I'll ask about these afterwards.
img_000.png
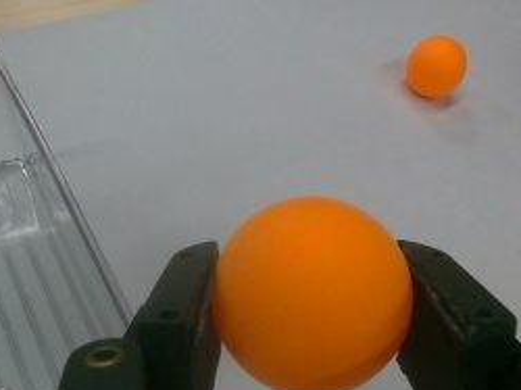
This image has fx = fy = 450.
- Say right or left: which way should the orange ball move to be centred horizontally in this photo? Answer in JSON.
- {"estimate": "left"}
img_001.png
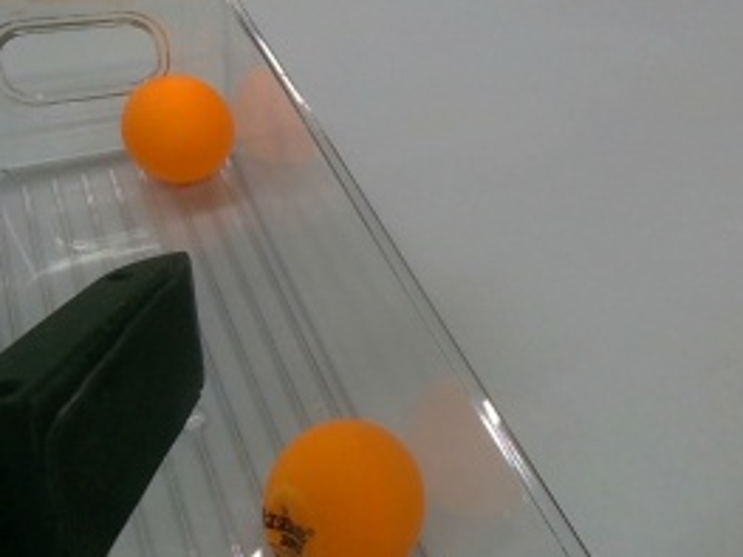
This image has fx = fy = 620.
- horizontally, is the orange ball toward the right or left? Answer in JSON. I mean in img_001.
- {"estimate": "left"}
